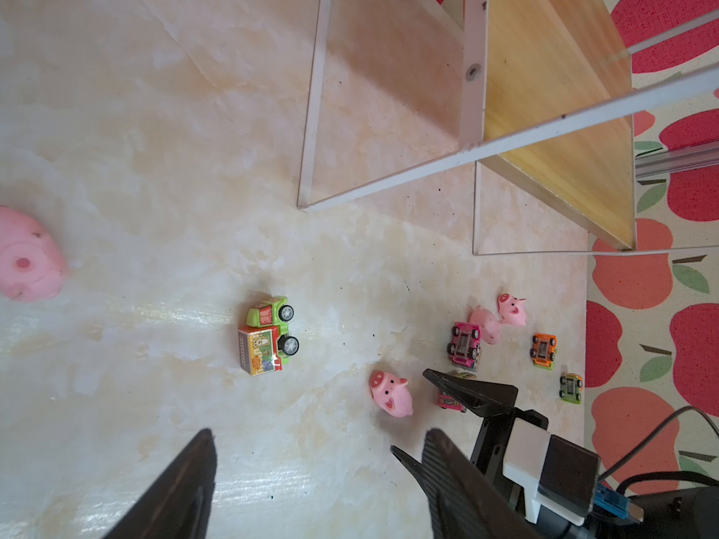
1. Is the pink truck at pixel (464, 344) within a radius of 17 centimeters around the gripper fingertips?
No.
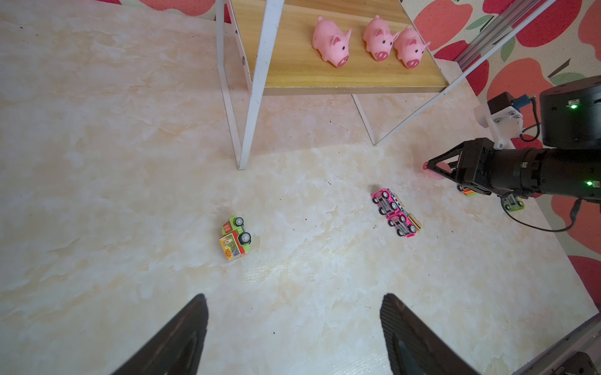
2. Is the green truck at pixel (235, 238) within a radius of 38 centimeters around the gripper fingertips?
Yes.
